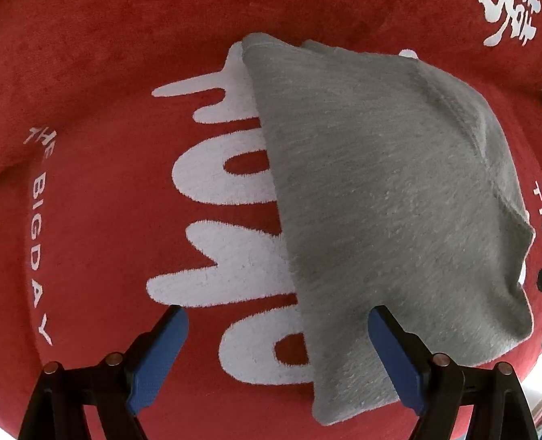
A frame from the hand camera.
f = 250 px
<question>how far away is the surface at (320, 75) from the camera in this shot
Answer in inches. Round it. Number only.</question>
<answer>6</answer>
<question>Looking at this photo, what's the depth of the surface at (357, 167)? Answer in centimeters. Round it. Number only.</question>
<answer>14</answer>
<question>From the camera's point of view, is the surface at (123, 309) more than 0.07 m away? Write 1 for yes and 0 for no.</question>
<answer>1</answer>
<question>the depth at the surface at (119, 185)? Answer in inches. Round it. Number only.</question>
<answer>8</answer>
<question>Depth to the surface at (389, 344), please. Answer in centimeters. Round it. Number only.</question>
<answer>8</answer>
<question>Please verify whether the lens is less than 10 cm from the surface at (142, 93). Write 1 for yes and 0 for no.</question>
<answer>0</answer>
